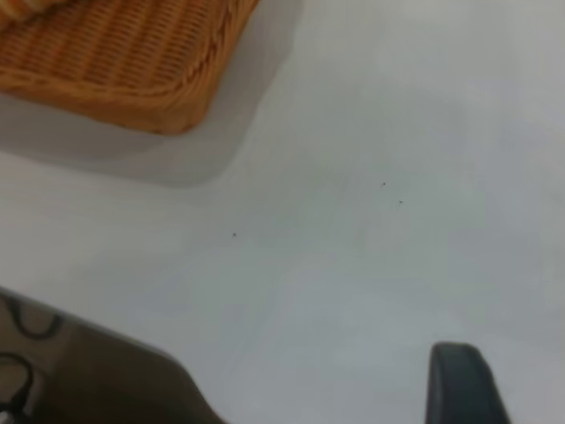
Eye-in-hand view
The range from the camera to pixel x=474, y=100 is 49.0 cm.
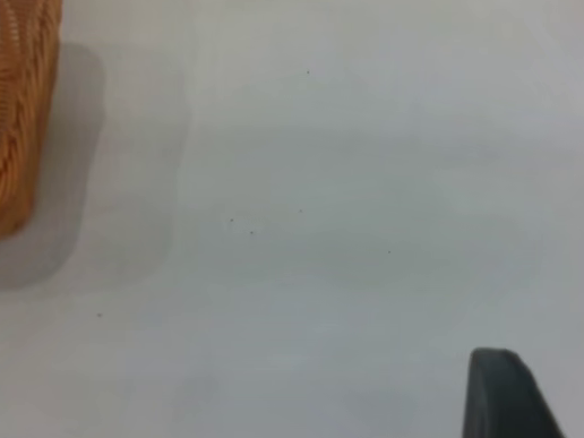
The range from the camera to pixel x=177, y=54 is 52.2 cm.
